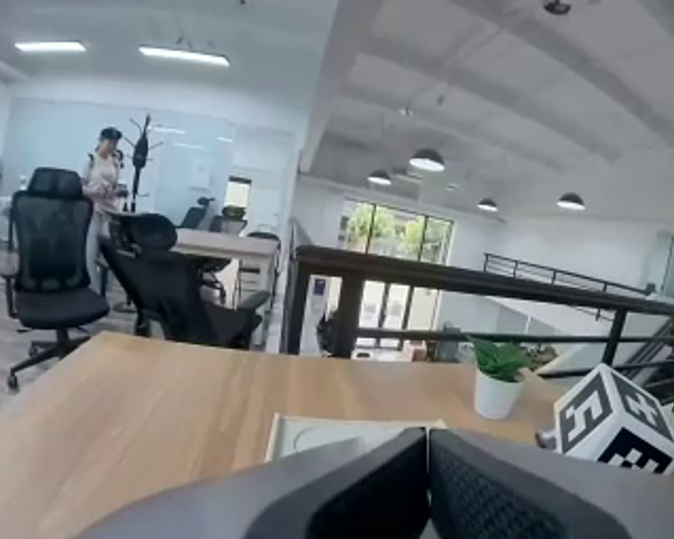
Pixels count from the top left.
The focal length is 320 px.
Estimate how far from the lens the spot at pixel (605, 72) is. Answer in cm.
289.1

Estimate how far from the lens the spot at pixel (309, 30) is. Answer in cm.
398.7

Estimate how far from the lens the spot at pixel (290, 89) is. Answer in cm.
513.6

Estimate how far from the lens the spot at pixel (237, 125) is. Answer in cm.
537.2

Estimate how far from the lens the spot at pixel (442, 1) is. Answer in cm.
284.0

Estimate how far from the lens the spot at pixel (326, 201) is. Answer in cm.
642.0

